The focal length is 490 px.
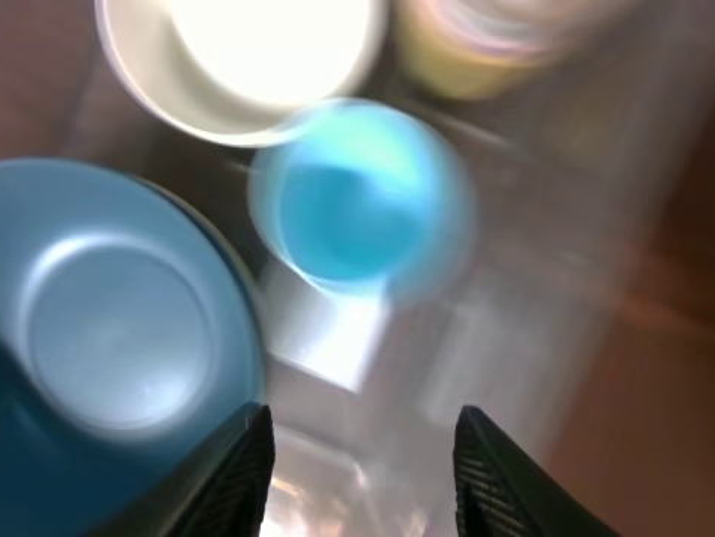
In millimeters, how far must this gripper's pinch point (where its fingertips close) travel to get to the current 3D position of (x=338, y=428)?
207

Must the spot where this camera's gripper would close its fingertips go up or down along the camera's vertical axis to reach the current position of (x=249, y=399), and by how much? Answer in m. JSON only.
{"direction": "down", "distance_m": 0.019}

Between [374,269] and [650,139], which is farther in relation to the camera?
[650,139]

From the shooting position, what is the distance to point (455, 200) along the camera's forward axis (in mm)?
287

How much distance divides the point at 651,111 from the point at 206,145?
26.6cm

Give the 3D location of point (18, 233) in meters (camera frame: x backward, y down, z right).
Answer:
(-0.226, -0.017, -0.160)

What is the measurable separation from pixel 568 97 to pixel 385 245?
18.0 cm

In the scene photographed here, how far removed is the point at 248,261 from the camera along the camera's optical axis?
285mm

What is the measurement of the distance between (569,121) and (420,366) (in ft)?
0.56

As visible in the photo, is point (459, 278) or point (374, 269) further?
point (459, 278)

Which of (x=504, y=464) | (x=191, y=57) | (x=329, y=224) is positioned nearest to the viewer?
(x=504, y=464)

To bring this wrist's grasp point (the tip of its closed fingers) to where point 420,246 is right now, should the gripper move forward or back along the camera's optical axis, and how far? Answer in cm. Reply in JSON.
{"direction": "forward", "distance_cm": 8.5}

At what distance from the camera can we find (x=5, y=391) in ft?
0.80

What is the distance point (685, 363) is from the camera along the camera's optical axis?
0.969 ft

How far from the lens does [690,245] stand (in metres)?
0.29

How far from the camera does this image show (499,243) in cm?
29.0

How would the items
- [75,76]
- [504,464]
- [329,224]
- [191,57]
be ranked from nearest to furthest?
[504,464] → [329,224] → [191,57] → [75,76]

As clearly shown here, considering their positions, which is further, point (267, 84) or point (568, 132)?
point (568, 132)

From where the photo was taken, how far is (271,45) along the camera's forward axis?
0.25 metres

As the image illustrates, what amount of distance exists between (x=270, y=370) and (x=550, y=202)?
0.20m

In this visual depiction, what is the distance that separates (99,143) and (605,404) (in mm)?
343

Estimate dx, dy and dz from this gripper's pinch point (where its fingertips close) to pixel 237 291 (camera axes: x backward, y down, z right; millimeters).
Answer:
(-94, -25, -47)

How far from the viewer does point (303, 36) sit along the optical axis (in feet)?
0.82

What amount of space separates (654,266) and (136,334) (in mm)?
302

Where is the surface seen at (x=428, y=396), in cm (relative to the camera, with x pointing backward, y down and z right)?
(-29.3, 7.7, 4.3)

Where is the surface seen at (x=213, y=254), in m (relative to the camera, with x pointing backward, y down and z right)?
(-0.186, -0.005, -0.055)

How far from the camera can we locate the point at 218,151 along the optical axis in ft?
0.93
